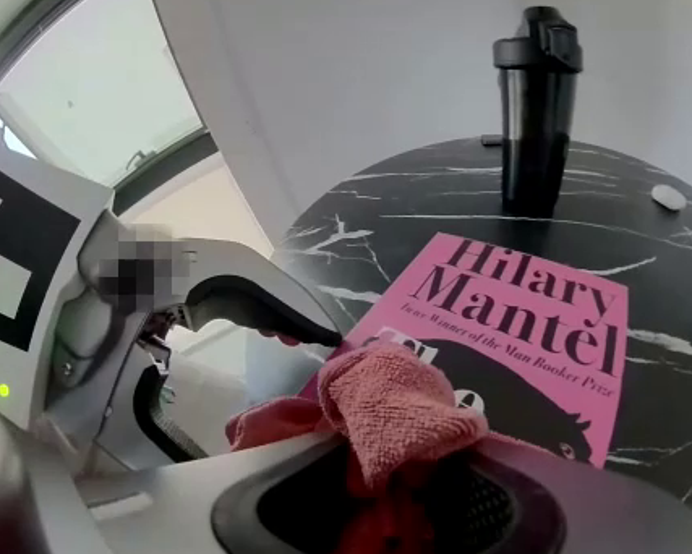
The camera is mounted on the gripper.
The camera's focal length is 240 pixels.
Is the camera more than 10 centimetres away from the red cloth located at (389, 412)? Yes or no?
no
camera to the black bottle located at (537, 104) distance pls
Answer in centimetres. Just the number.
16.5
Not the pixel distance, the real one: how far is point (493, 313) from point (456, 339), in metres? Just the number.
0.031
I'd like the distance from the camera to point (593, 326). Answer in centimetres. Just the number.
9.7
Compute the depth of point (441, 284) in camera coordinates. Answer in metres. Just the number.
0.163
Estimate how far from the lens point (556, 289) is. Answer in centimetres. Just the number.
12.5
